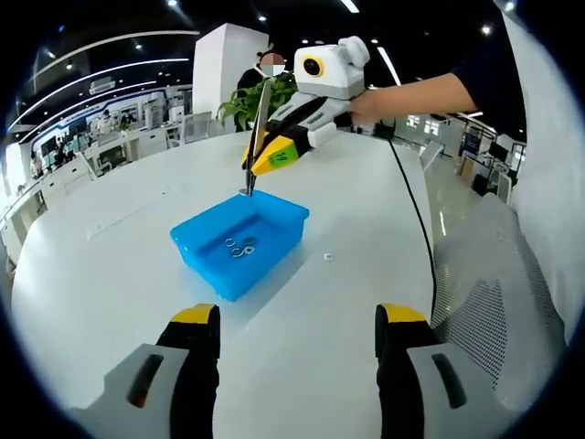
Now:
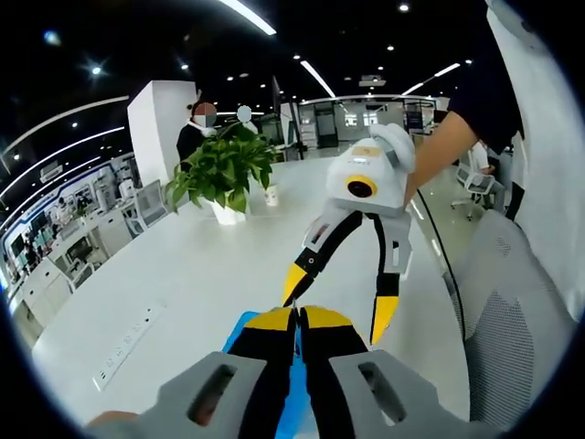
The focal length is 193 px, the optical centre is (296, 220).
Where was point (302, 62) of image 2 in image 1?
[378, 48]
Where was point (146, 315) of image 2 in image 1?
[164, 191]
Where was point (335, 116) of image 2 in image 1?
hidden
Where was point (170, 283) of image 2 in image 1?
[195, 176]
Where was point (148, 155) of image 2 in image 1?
[204, 91]
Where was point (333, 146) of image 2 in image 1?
[386, 138]
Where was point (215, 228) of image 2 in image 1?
hidden
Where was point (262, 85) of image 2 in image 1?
hidden
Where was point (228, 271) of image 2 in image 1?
hidden
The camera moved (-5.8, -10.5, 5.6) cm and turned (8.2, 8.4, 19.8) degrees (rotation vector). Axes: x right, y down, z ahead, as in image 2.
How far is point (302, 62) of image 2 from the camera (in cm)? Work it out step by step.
Match in image 1: (378, 48)
Lens distortion: too large to triangulate
Depth ≈ 303.6 cm
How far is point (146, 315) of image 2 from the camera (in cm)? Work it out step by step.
Match in image 1: (164, 191)
Lens distortion: too large to triangulate
Depth ≈ 29.9 cm
